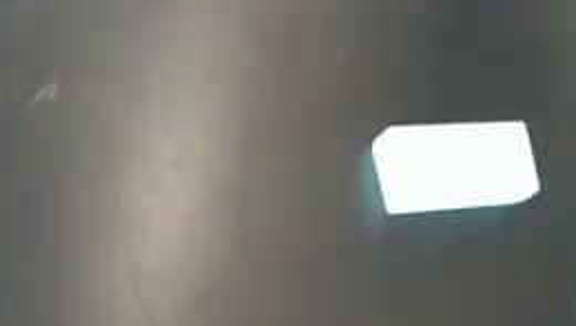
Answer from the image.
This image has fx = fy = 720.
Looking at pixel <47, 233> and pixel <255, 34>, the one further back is pixel <255, 34>.
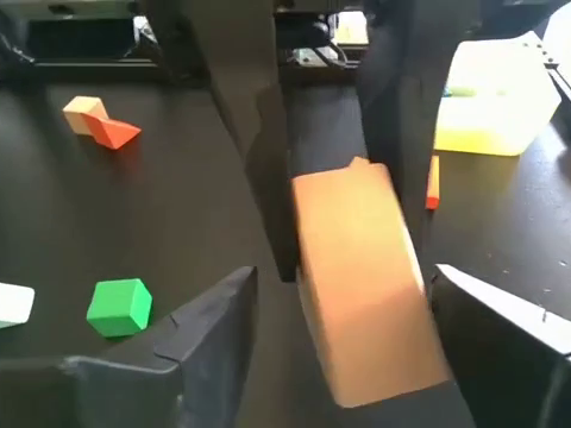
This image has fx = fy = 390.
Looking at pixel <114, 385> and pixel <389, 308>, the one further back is pixel <389, 308>.
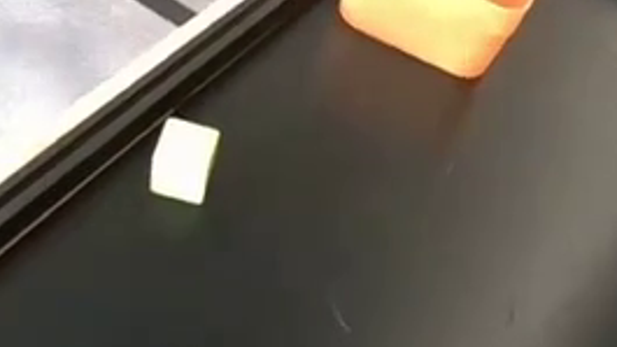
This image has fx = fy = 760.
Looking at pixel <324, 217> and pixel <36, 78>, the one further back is pixel <36, 78>.
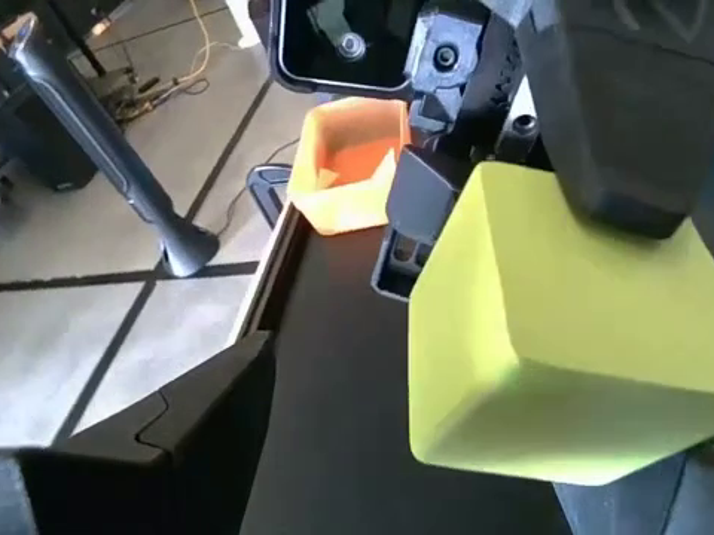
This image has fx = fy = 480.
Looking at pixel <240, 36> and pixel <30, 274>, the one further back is pixel <240, 36>.
